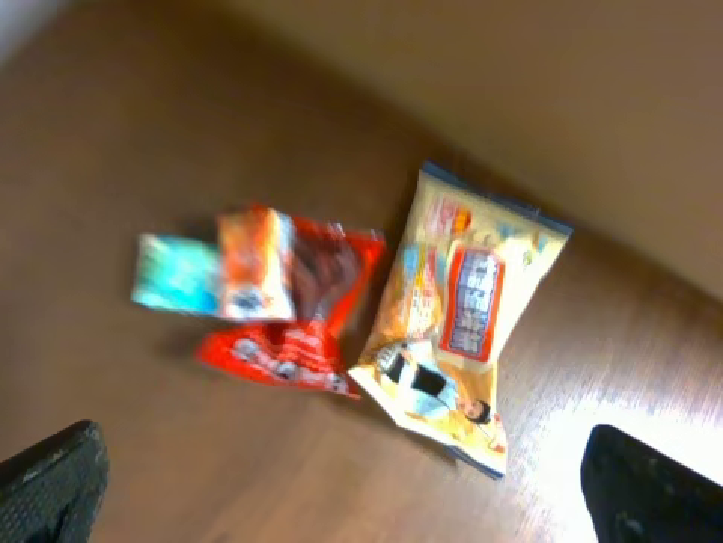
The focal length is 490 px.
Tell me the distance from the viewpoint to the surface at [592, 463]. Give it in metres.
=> 0.094
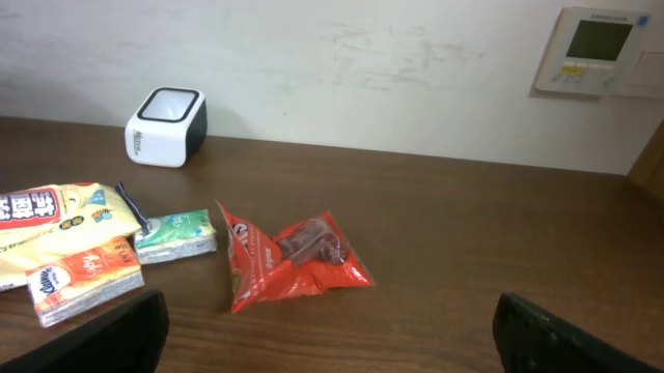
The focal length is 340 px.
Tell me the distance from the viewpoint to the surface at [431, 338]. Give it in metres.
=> 0.288
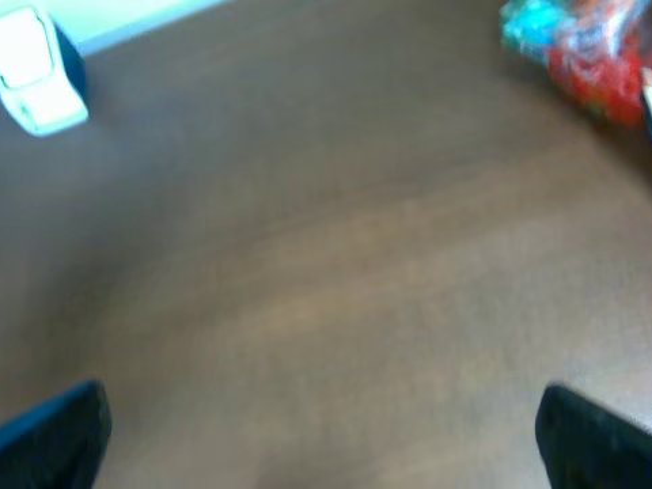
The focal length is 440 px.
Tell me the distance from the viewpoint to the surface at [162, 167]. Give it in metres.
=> 0.522
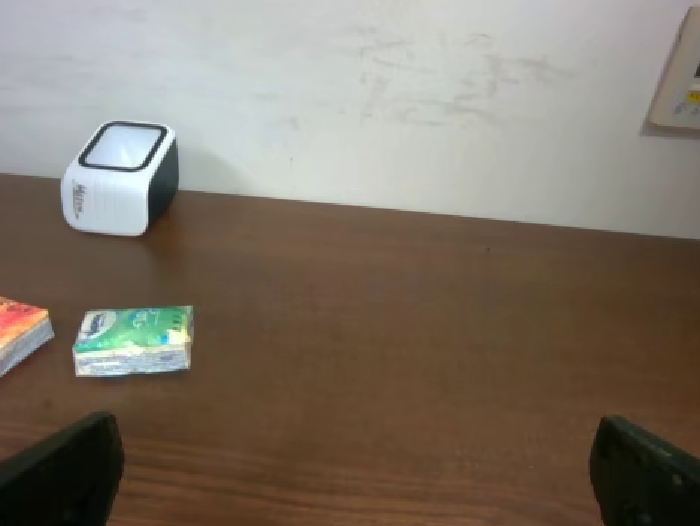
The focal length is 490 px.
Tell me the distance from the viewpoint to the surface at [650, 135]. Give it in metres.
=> 0.581
